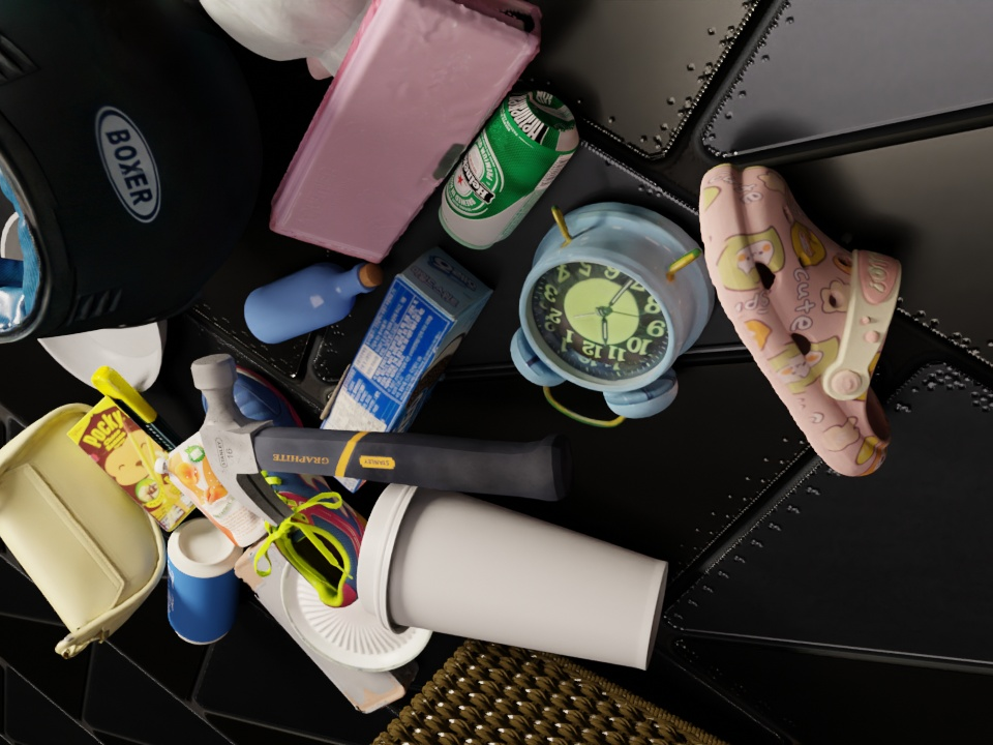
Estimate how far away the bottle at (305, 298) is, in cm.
73.9
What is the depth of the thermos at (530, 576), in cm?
74.6
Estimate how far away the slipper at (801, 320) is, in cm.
51.5
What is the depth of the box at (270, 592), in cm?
97.9
